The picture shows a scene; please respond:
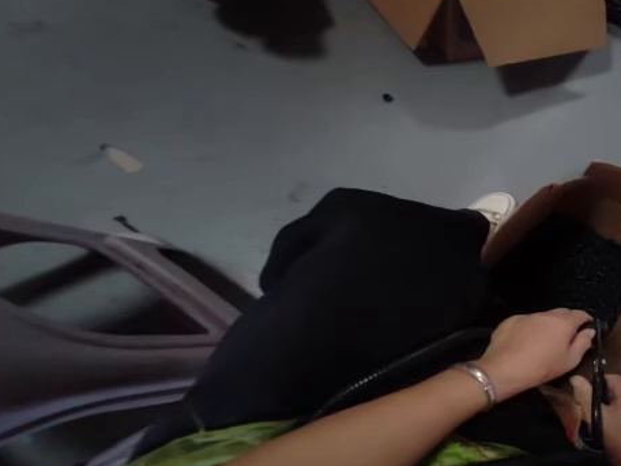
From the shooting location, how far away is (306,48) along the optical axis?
41.10 inches

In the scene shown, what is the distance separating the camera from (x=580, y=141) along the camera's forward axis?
921 mm

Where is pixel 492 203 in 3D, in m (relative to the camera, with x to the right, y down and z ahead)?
(0.278, -0.084, 0.799)

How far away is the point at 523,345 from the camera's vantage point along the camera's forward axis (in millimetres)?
336

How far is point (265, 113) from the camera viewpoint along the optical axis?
102.0 centimetres

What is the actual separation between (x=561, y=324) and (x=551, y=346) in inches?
1.29

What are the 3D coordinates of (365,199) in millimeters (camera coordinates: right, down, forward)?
(38, -40, 431)

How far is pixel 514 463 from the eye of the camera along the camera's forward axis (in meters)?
0.293

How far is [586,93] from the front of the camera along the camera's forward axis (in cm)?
94.8

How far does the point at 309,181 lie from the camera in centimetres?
99.0

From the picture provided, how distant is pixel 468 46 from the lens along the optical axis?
93.6cm

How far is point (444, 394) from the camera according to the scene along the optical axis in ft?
1.006

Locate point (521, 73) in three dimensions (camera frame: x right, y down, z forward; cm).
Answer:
(40.1, -48.8, 96.8)
